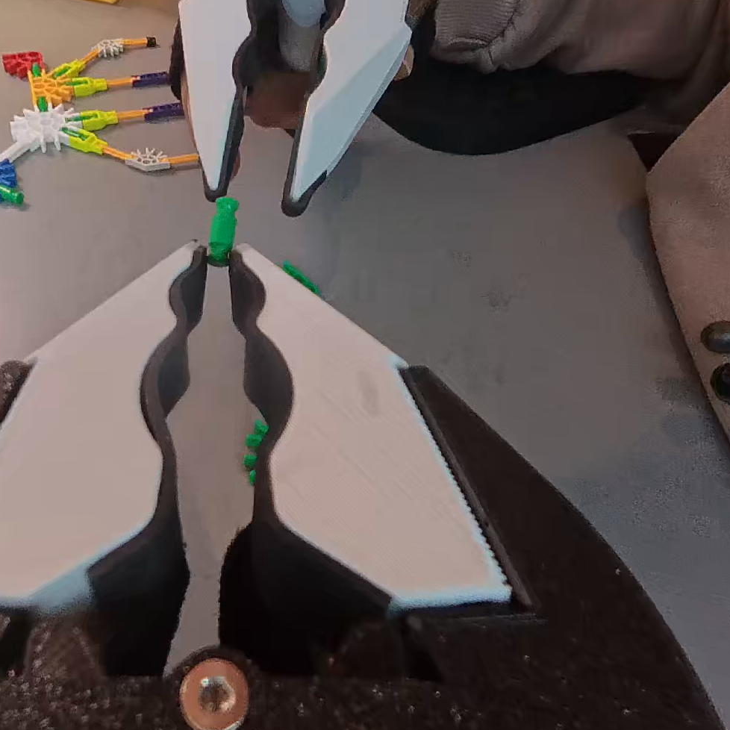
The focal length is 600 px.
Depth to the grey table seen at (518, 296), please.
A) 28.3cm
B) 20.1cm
A)
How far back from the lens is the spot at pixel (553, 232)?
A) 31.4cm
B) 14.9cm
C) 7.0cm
A)
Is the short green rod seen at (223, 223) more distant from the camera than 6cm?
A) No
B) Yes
B)
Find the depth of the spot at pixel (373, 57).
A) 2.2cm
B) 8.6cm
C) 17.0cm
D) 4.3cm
C)
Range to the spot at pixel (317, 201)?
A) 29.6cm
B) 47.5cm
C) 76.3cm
A)
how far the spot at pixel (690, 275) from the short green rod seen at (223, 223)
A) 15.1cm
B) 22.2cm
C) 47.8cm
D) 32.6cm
B)
